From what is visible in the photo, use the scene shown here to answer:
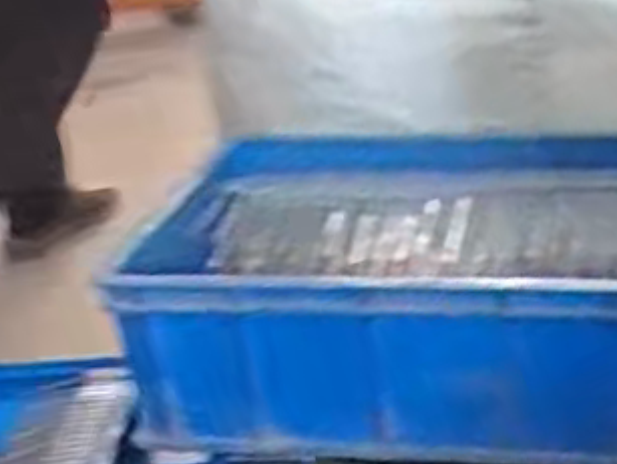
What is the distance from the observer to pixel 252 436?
87.2cm

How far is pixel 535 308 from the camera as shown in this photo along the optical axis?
2.454 ft

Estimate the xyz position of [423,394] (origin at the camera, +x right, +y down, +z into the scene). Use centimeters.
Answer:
(7.8, 11.1, 80.7)

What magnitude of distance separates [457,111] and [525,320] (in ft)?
1.491

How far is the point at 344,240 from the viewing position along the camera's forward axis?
1030 mm

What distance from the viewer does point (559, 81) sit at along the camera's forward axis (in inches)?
43.49

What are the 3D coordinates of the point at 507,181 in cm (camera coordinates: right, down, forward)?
(16.7, -4.3, 100.0)

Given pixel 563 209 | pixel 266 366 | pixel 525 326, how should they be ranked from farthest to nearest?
1. pixel 563 209
2. pixel 266 366
3. pixel 525 326

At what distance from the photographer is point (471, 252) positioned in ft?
3.185

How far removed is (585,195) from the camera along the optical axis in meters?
0.950

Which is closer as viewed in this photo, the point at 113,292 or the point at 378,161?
the point at 113,292

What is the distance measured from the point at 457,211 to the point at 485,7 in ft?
0.653

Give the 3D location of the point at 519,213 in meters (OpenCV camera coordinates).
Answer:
(0.173, -0.015, 0.975)

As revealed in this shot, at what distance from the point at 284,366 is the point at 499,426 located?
0.155m

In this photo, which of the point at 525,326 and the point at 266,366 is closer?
the point at 525,326

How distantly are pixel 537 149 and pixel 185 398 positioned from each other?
0.355m

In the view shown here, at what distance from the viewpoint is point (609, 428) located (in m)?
0.789

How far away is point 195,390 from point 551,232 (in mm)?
302

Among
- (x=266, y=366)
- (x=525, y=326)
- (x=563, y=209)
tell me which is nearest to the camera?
(x=525, y=326)

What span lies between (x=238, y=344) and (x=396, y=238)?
208mm

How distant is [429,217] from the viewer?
1.012m

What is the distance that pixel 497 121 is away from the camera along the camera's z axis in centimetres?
115.8

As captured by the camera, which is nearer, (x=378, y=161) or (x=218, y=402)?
(x=218, y=402)
